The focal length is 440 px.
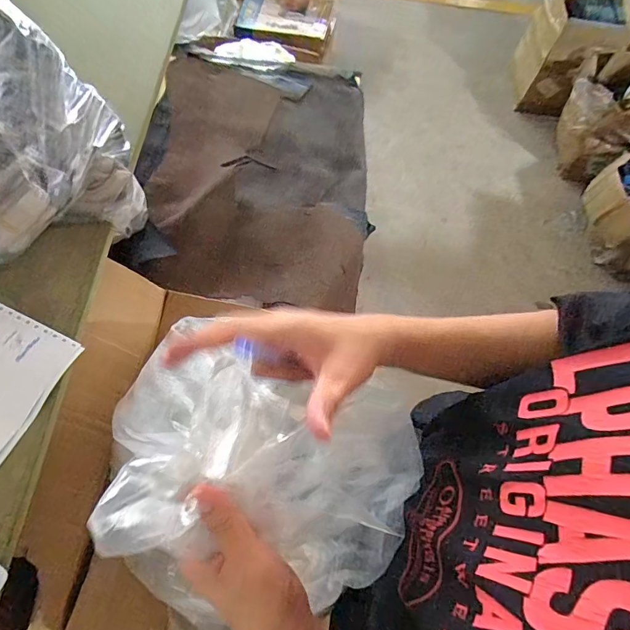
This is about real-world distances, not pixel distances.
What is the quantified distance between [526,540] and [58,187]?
0.504 metres

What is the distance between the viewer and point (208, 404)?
313mm

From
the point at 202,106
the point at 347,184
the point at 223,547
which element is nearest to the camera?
the point at 223,547

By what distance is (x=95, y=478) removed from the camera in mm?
540

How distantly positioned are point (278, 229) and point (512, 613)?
844mm

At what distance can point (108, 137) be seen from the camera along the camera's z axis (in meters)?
0.527

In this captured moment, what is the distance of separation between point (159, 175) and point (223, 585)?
3.374ft

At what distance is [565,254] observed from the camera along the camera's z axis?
6.371 ft

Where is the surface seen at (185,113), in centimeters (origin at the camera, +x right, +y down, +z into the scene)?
(-36.3, -55.8, 118.5)

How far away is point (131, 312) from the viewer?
2.150 ft

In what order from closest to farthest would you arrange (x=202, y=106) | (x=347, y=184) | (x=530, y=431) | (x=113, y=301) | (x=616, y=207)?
(x=530, y=431), (x=113, y=301), (x=347, y=184), (x=202, y=106), (x=616, y=207)

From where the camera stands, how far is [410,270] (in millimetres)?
1949

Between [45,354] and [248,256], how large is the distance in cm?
53.6

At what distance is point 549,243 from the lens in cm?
196.2

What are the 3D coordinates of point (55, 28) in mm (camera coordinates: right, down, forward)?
(-609, -670, 968)

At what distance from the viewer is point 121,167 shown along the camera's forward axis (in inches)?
20.76

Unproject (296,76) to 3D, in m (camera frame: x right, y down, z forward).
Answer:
(-0.059, -0.686, 1.277)

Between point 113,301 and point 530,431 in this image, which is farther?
point 113,301

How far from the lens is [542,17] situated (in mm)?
1941

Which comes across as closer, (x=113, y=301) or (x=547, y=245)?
(x=113, y=301)

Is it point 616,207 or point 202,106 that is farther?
point 616,207

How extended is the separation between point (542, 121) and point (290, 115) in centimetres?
155.5

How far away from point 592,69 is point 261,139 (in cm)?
171.2
